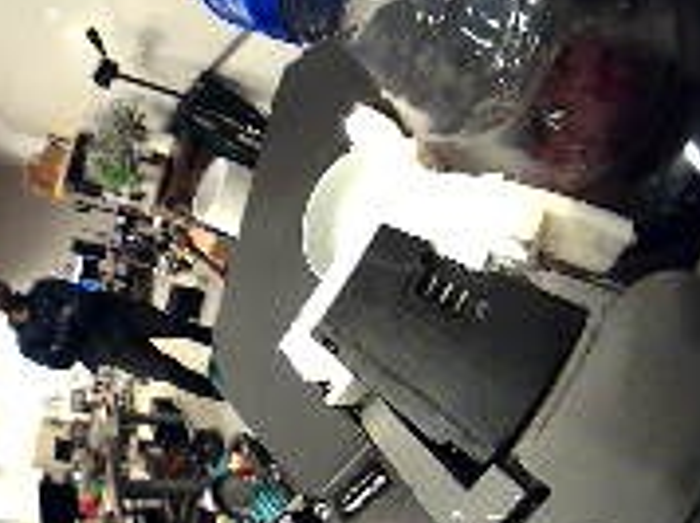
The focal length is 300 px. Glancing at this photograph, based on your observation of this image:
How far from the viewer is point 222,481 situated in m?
1.258

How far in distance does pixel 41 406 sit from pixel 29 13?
269.90 inches

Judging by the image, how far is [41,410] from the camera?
11.000 ft

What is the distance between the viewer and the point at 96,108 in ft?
3.499

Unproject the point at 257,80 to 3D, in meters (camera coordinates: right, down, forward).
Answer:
(-0.266, -0.606, 0.871)

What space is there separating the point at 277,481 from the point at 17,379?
658.8 centimetres

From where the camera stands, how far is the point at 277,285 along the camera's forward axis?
56.8cm

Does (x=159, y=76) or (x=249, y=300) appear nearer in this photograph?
(x=249, y=300)

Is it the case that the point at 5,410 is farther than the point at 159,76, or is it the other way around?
the point at 5,410

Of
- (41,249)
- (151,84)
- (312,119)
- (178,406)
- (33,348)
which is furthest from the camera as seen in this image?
(41,249)

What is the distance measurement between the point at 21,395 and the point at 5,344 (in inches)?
43.79

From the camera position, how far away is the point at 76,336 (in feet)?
3.487

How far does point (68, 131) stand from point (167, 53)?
1596 mm

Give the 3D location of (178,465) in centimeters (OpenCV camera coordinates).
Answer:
(-163.4, 228.3, 249.1)

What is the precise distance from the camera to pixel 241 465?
129.4cm

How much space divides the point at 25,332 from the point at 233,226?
4.065ft

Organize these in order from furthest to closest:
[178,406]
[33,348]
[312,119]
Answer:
[178,406]
[33,348]
[312,119]

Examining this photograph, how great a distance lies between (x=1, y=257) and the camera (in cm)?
293.3

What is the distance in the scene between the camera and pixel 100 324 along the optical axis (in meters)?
1.182

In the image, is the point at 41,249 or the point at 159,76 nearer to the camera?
the point at 159,76

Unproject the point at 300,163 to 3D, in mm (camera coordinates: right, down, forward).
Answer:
(-93, -204, 605)

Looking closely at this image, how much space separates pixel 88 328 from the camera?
1.126m

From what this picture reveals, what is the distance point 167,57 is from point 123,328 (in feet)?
4.488
